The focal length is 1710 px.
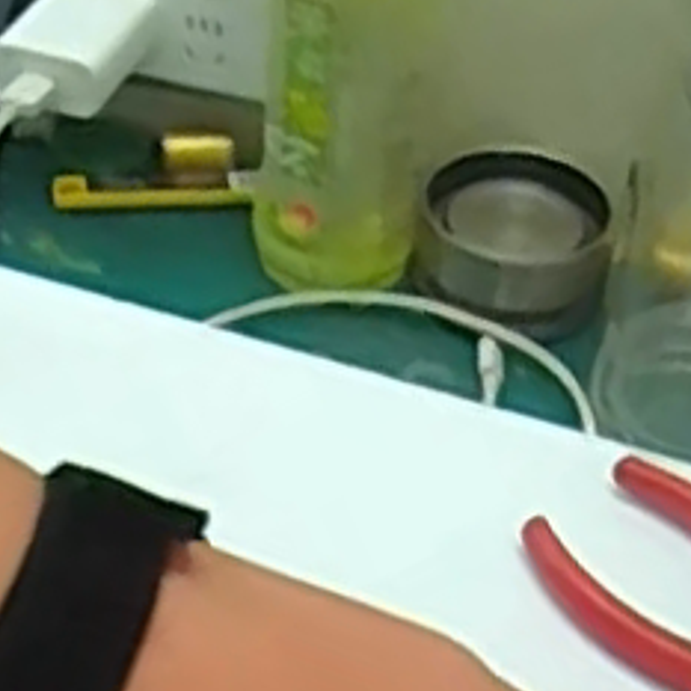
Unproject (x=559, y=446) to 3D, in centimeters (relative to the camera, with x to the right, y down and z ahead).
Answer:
(5.4, 2.5, 43.5)

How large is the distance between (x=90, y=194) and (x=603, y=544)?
0.370 metres

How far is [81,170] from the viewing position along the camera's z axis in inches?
29.04

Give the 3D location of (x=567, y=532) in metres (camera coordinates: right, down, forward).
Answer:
(0.053, 0.044, 0.413)

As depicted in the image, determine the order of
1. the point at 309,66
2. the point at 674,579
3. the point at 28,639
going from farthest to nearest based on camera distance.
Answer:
the point at 309,66
the point at 674,579
the point at 28,639

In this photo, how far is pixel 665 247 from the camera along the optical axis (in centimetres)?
66.3

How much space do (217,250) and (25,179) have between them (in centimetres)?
9.3

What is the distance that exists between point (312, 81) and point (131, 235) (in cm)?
13.8

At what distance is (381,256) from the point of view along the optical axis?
2.188ft

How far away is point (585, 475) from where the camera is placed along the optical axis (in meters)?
0.430

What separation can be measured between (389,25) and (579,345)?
15.1cm

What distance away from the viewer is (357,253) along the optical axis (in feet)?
2.172

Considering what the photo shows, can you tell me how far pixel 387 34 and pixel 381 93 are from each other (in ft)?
0.081

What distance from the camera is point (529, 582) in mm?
404

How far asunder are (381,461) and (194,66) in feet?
1.025

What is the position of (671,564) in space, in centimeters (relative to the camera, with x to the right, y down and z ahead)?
(7.6, 5.1, 40.7)

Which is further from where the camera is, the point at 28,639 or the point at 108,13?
the point at 108,13

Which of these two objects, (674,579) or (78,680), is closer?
(78,680)

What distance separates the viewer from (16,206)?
0.725 m

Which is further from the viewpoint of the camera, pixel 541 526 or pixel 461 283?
pixel 461 283

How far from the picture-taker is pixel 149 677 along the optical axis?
0.244m

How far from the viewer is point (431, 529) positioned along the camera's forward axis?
41.7cm

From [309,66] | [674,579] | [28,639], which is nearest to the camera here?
[28,639]
